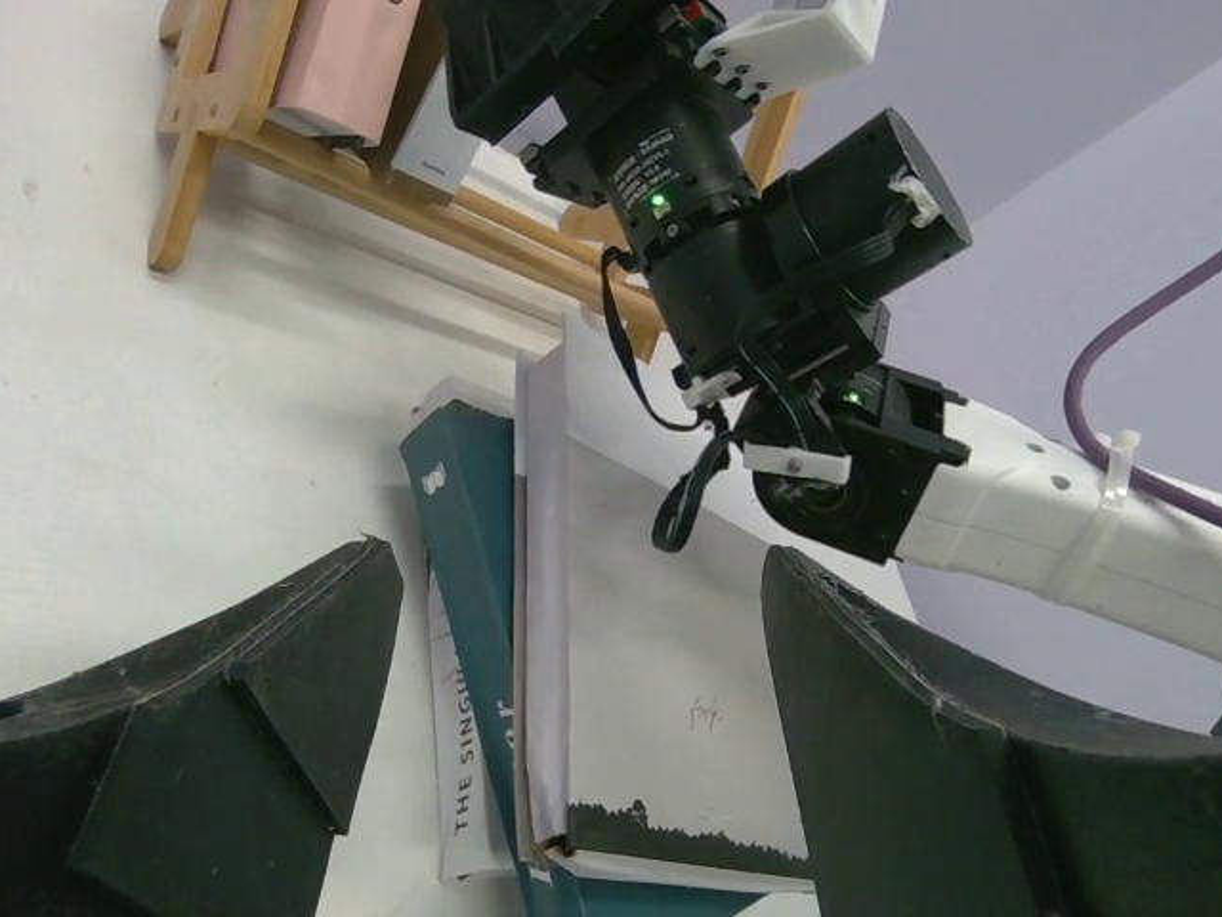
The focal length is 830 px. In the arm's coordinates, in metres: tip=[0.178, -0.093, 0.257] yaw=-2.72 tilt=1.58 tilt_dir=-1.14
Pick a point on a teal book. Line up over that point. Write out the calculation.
Teal book: pixel (459, 444)
Going straight down, the gripper lands at: (121, 849)
Gap right in the picture ≈ 0.070 m
Gap up in the picture ≈ 0.188 m
Picture right, in the arm's axes = (cos(yaw), sin(yaw)) = (cos(-2.72), sin(-2.72)) = (-0.912, -0.409)
Picture up, in the arm's axes = (-sin(yaw), cos(yaw)) = (0.409, -0.912)
Move = gap right * picture right + gap up * picture up = 0.070 * (-0.912, -0.409) + 0.188 * (0.409, -0.912) = (0.013, -0.200) m
Goal = tip + move = (0.178, -0.093) + (0.013, -0.200) = (0.191, -0.293) m
Length of the move = sqrt(0.013^2 + (-0.200)^2) = 0.200 m
Lined up already (within 0.02 m)? 0.200 >= 0.02, so no
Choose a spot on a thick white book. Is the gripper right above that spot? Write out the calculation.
Thick white book: pixel (655, 788)
Going straight down, the gripper lands at: (121, 849)
Gap right in the picture ≈ 0.164 m
Gap up in the picture ≈ 0.033 m
Picture right, in the arm's axes = (cos(yaw), sin(yaw)) = (cos(-2.72), sin(-2.72)) = (-0.912, -0.409)
Picture up, in the arm's axes = (-sin(yaw), cos(yaw)) = (0.409, -0.912)
Move = gap right * picture right + gap up * picture up = 0.164 * (-0.912, -0.409) + 0.033 * (0.409, -0.912) = (-0.136, -0.097) m
Goal = tip + move = (0.178, -0.093) + (-0.136, -0.097) = (0.042, -0.190) m
Length of the move = sqrt((-0.136)^2 + (-0.097)^2) = 0.167 m
Lined up (within 0.02 m)? 0.167 >= 0.02, so no
